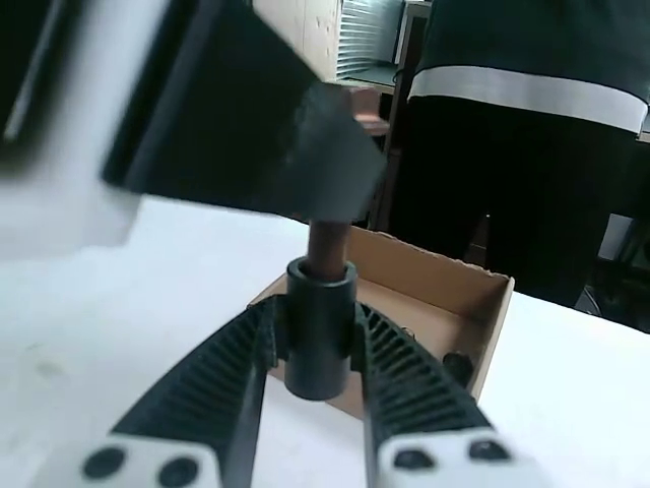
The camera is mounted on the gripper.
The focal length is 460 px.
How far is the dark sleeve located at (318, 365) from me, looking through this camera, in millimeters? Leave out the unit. 128
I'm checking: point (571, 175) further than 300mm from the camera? yes
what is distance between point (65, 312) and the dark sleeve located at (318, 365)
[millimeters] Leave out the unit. 300
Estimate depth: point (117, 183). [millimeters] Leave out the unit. 56
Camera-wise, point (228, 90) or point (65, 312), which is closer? point (228, 90)
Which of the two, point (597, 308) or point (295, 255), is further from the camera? point (597, 308)
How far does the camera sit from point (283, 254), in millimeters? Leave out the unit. 468
